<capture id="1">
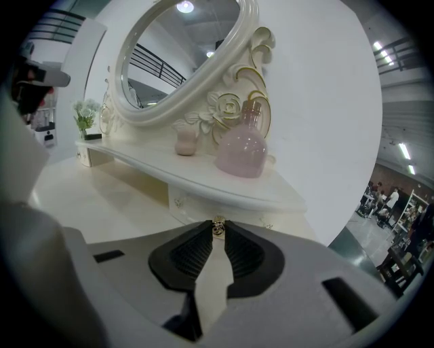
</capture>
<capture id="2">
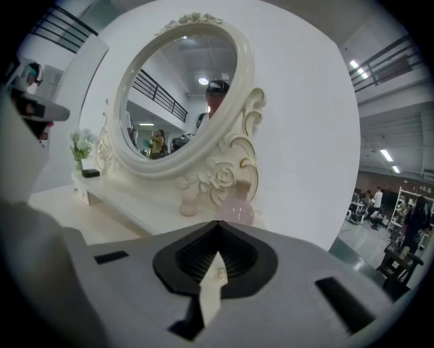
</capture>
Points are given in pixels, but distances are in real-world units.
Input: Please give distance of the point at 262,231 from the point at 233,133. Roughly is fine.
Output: 21 centimeters
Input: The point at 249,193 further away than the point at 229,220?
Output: yes
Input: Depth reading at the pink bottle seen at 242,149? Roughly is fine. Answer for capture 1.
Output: 14 centimeters
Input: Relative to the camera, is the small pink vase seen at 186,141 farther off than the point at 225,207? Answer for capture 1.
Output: yes
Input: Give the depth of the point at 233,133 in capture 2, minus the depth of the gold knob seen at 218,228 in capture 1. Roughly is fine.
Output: 13 centimeters
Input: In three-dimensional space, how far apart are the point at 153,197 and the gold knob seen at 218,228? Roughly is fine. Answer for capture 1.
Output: 16 centimeters
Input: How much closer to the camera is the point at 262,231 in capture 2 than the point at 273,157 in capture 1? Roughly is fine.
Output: 12 centimeters
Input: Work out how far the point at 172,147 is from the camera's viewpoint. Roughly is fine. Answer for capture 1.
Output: 24 centimeters
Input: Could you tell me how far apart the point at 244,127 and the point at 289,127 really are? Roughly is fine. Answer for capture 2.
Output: 13 centimeters
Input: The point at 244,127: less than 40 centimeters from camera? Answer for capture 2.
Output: yes
